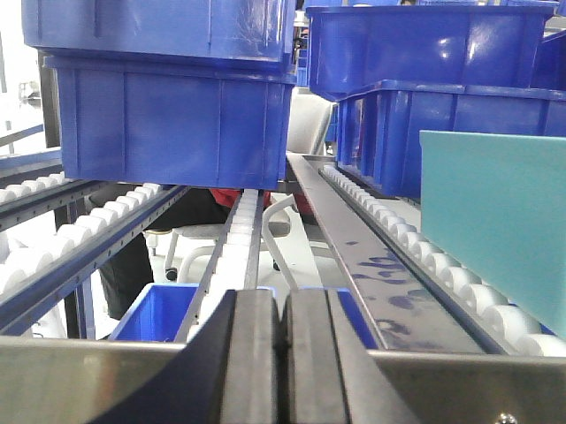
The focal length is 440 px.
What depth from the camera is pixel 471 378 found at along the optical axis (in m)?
0.17

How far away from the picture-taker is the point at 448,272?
13.64 inches

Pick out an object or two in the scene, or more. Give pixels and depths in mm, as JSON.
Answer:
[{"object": "flat steel divider", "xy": [354, 256], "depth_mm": 373}]

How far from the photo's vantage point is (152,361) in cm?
17.2

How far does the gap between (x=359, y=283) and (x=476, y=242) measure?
10.2 centimetres

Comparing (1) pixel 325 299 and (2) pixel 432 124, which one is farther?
(2) pixel 432 124

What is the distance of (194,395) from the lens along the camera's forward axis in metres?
0.07

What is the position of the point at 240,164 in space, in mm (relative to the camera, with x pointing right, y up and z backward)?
(-46, 41, -652)

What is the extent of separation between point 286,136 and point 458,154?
12.21 inches

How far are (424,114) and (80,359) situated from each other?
571 mm

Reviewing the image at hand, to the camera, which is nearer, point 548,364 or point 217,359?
point 217,359

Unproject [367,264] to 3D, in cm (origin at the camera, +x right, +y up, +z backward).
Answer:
(7.6, -5.8, -35.0)

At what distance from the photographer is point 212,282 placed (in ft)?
1.07

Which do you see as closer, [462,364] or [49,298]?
[462,364]

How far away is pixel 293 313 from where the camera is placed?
0.10 metres

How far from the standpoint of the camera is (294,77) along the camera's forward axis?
0.63 m

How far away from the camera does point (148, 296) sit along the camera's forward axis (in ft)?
3.57

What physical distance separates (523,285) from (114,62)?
545mm
